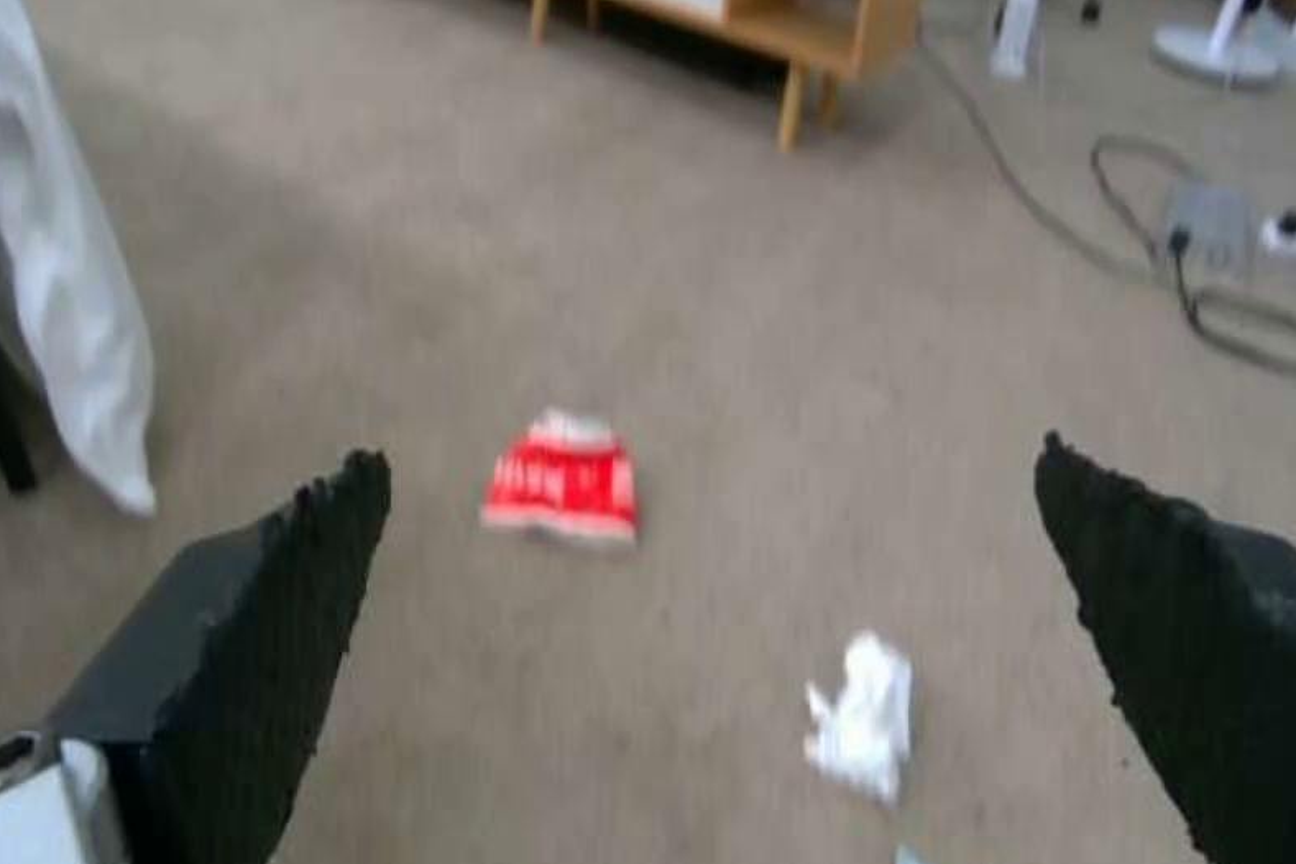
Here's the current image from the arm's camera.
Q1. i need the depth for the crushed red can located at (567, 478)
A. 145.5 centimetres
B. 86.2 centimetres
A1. B. 86.2 centimetres

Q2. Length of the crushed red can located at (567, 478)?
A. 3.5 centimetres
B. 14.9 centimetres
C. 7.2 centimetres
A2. B. 14.9 centimetres

